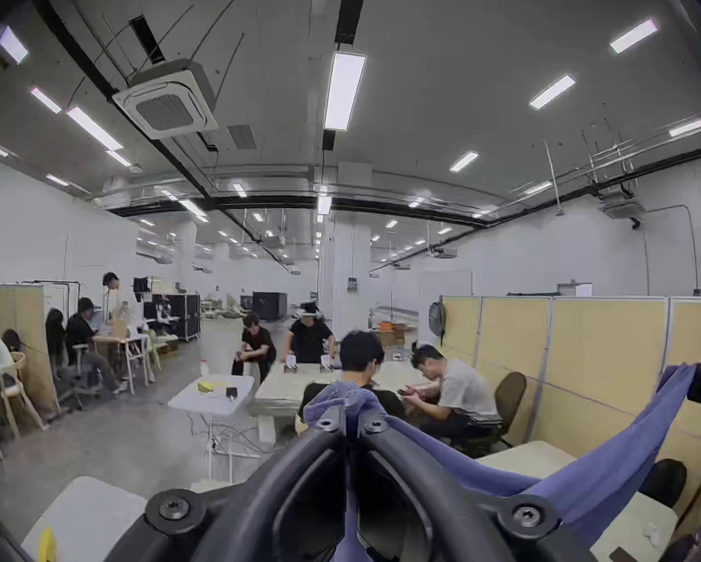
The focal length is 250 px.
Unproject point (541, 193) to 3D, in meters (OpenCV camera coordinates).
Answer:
(6.371, -3.053, 6.527)

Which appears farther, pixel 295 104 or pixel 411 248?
pixel 411 248

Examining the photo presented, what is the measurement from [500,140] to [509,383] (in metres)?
6.077

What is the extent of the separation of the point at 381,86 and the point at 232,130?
359.7 cm

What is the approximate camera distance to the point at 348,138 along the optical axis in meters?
5.772

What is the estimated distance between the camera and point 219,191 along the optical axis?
5952 mm

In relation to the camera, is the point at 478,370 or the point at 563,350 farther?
the point at 478,370

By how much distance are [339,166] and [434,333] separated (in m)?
5.565

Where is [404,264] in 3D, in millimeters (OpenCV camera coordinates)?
(1822, -568, 8314)

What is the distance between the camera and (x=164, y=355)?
160.35 inches

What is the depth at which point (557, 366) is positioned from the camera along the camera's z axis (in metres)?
1.361

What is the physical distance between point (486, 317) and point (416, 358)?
1108 millimetres

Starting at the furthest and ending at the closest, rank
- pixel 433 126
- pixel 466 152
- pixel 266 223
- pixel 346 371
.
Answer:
pixel 266 223
pixel 466 152
pixel 433 126
pixel 346 371

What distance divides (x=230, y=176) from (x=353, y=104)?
4.773m

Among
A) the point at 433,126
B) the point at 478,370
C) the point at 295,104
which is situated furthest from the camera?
the point at 433,126

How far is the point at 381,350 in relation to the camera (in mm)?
1191

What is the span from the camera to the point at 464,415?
1420mm

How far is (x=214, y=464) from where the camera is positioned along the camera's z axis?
1439 mm

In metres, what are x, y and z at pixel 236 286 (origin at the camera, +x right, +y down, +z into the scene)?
(-3.612, 0.152, 7.434)

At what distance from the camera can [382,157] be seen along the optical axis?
654.0 centimetres

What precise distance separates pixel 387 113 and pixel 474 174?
12.364 feet

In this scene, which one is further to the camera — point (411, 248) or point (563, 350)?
point (411, 248)

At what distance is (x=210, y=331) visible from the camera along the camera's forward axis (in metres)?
7.025
